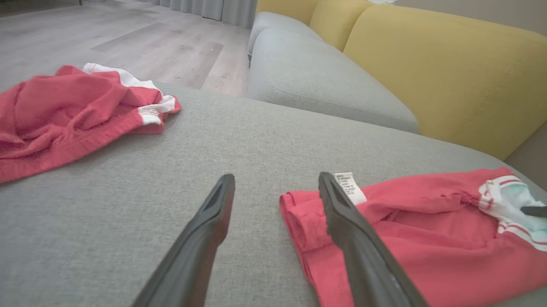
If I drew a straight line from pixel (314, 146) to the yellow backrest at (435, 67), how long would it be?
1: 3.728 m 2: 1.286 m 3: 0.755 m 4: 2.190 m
3: 0.755 m
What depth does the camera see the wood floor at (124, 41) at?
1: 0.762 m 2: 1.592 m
2: 1.592 m
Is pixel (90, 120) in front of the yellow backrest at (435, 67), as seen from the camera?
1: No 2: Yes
2: Yes
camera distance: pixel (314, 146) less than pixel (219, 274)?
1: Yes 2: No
2: No
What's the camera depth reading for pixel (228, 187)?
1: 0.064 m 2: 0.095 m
2: 0.095 m
